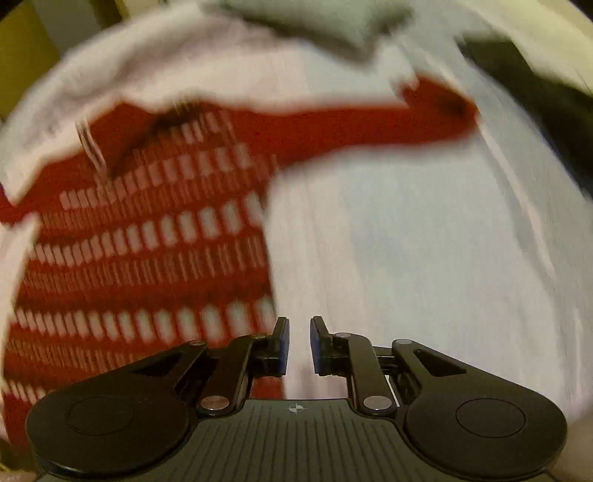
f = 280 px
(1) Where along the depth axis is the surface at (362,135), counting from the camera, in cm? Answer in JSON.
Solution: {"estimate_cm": 32.4}
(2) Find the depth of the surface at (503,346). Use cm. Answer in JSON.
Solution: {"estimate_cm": 20.3}
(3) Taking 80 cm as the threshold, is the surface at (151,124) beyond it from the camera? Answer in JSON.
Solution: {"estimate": false}
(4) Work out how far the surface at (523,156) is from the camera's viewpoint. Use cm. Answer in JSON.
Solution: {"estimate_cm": 29.8}
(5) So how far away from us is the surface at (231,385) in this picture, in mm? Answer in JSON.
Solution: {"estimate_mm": 64}
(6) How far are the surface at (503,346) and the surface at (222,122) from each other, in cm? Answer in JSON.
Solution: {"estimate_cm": 44.2}
